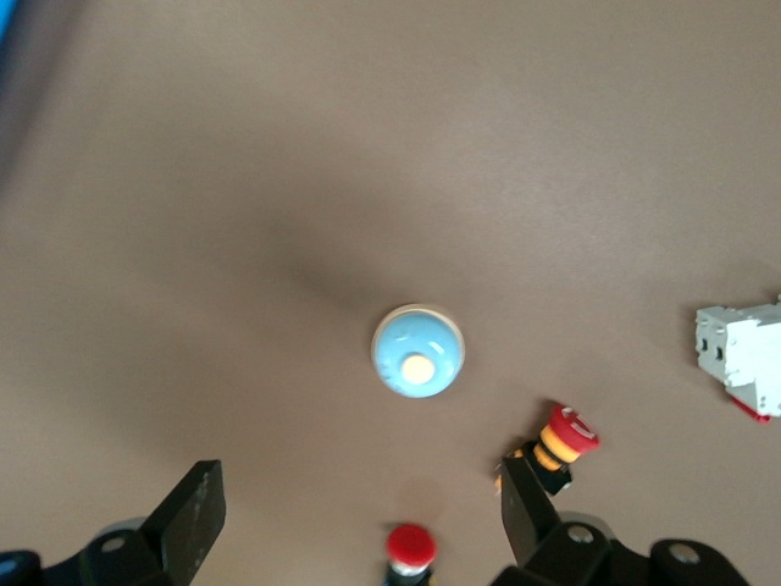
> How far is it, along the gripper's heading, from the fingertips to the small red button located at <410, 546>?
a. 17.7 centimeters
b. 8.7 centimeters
a
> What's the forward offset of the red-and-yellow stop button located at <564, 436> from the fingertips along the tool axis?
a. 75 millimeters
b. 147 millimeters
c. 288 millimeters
b
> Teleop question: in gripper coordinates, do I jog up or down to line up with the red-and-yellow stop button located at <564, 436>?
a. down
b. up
a
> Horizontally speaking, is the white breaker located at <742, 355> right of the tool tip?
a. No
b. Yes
b
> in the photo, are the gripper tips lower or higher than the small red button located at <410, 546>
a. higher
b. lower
a
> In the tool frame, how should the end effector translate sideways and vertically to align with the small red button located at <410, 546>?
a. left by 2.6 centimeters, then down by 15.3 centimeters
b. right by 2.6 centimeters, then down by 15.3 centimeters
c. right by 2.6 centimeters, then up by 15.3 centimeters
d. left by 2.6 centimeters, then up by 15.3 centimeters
b
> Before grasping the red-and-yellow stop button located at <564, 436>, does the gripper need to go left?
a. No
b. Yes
a
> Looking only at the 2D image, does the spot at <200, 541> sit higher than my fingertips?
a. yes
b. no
b
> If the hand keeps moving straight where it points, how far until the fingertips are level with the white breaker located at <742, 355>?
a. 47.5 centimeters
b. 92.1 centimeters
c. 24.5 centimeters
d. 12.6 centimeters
d
